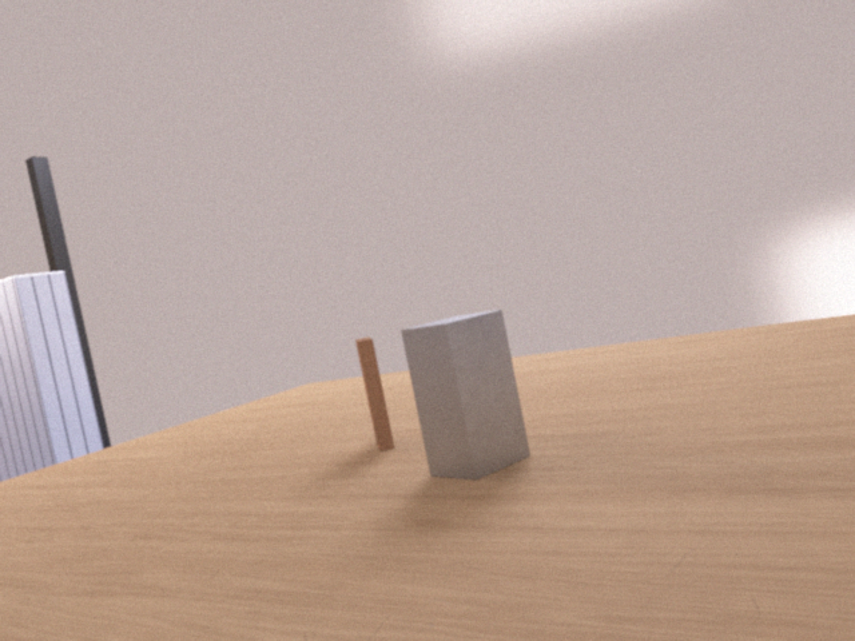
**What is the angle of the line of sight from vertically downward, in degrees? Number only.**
87

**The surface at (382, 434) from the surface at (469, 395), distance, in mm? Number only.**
230

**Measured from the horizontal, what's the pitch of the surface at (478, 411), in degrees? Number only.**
90

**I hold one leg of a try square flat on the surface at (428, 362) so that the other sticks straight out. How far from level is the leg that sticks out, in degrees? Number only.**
0

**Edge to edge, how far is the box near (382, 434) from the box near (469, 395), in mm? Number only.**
149

